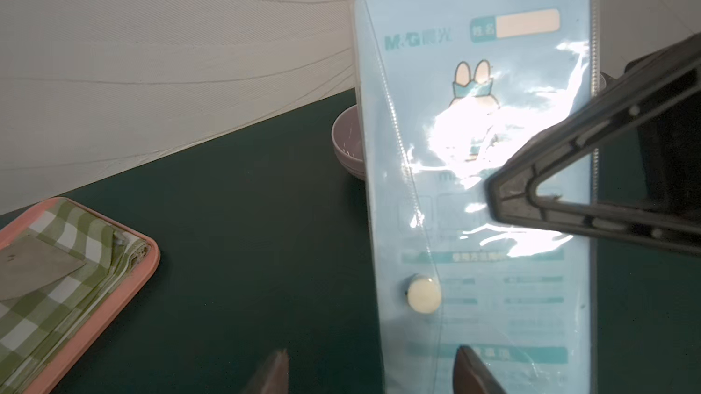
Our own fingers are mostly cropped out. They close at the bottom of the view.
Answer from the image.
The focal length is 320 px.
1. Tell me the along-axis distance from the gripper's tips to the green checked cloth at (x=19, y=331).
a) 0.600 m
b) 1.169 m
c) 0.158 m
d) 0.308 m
c
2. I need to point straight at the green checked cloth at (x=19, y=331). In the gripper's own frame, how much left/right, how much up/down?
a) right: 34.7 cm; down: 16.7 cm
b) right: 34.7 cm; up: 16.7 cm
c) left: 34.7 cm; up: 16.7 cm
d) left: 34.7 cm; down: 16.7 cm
d
